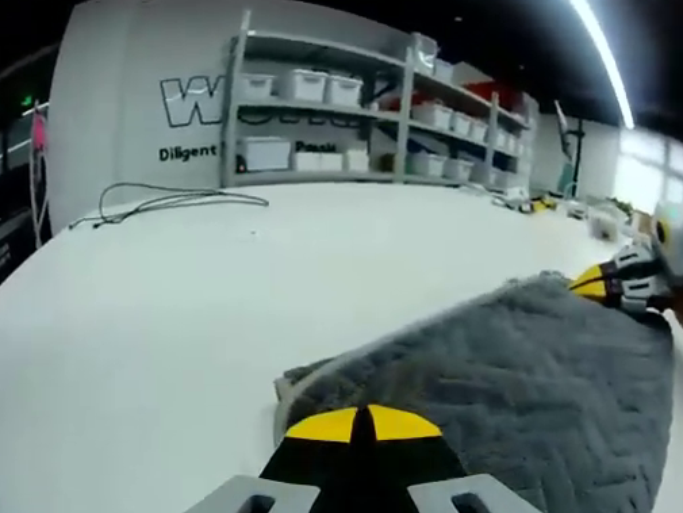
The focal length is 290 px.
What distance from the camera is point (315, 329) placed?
0.659 feet

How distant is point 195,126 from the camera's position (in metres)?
2.100

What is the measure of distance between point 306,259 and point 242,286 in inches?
3.68

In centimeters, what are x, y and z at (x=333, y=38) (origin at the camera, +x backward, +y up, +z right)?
(-236.5, 228.2, -13.0)

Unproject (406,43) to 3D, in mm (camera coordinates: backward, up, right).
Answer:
(-2296, 2197, 606)

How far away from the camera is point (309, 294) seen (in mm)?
252

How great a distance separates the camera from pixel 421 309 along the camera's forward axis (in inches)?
9.25

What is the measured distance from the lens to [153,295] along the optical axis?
0.230m

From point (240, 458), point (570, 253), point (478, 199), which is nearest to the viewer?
point (240, 458)

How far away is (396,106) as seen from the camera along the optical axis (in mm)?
2859

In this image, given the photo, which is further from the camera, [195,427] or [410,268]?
[410,268]

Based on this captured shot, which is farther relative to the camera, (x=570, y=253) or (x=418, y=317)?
(x=570, y=253)

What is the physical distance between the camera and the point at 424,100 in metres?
3.108

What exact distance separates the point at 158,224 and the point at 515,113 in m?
5.292

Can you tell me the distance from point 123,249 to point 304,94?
6.417 feet

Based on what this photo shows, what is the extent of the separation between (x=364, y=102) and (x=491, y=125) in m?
1.642

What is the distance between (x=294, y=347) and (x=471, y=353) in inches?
4.37

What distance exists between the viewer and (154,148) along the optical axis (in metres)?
1.967

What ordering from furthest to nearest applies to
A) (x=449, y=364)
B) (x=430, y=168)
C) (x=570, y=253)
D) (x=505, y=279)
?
1. (x=430, y=168)
2. (x=570, y=253)
3. (x=505, y=279)
4. (x=449, y=364)

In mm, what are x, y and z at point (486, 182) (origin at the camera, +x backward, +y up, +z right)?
(-3283, 997, 1836)

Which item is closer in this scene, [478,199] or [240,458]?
[240,458]

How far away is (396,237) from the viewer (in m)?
0.442

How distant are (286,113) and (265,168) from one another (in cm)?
65.6
